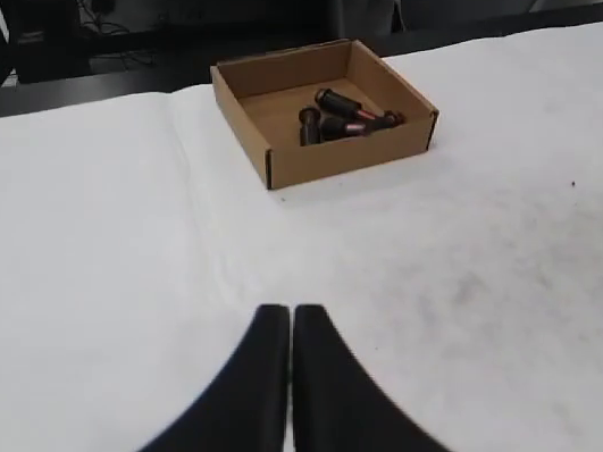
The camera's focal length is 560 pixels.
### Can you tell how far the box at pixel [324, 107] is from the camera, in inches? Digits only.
20.7

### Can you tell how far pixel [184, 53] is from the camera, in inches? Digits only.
84.3

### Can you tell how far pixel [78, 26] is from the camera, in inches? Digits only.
70.6

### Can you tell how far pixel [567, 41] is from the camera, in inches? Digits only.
25.7

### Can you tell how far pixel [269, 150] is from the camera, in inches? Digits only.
16.3

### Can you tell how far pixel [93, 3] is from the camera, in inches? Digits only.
99.0

